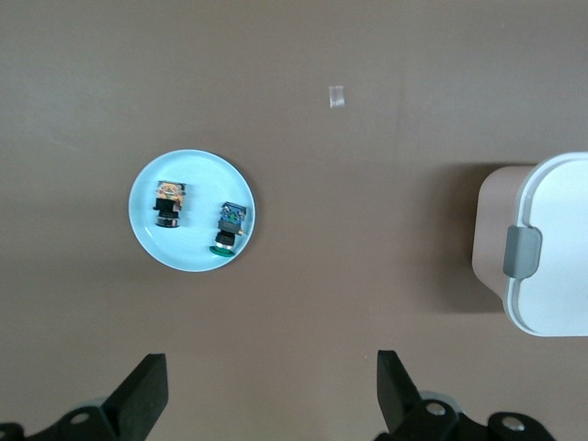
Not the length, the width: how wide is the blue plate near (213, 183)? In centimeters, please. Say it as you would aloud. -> Nineteen centimetres.
